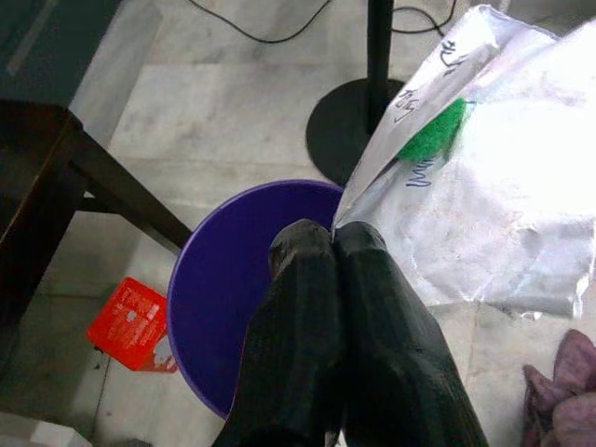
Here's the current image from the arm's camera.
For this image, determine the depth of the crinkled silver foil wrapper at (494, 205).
10.3 centimetres
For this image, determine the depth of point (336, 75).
87.8 centimetres
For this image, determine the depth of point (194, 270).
44.1 centimetres
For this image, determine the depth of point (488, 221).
10.3 centimetres
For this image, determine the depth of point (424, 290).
10.9 centimetres
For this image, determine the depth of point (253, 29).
97.9 centimetres
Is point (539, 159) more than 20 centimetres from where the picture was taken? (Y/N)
N
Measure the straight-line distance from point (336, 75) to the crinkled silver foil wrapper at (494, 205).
84.4 centimetres
